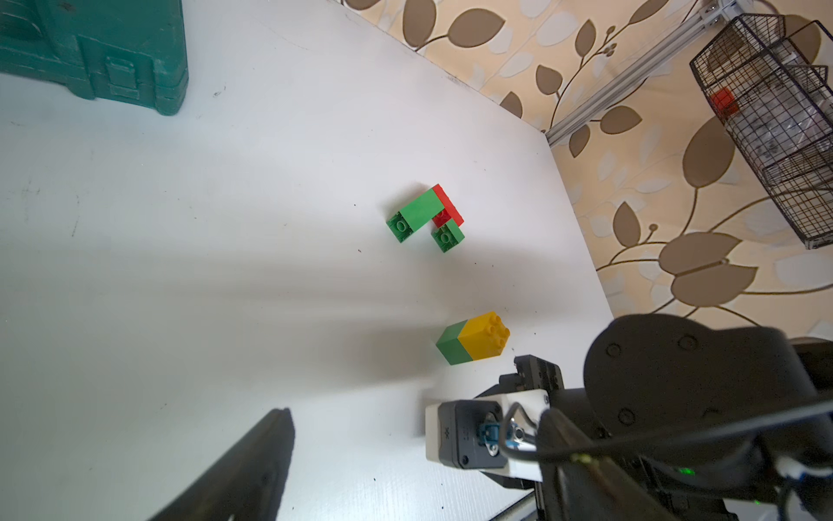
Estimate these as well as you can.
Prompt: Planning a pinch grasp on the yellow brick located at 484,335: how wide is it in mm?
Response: I'd estimate 47 millimetres.

